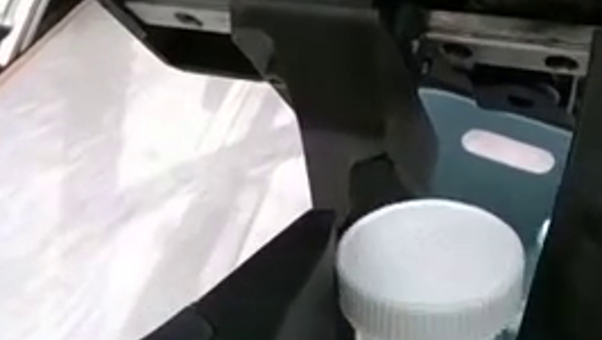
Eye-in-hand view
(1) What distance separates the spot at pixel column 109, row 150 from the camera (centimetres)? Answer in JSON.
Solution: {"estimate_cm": 36.8}
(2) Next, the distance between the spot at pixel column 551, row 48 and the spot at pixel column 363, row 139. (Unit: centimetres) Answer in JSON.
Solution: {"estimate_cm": 3.7}
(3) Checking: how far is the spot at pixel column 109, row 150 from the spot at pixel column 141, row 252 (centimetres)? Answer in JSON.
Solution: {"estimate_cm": 6.5}
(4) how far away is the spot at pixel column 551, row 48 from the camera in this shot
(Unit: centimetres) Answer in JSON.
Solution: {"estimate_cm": 12.4}
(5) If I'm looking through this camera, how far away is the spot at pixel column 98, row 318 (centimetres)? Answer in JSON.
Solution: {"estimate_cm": 30.0}
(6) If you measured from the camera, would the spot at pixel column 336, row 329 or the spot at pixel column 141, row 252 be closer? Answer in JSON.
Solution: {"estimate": "spot at pixel column 336, row 329"}
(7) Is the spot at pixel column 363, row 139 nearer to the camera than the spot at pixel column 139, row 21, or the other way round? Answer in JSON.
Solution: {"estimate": "spot at pixel column 363, row 139"}
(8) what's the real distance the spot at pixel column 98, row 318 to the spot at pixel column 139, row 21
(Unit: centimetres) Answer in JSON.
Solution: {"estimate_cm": 17.5}
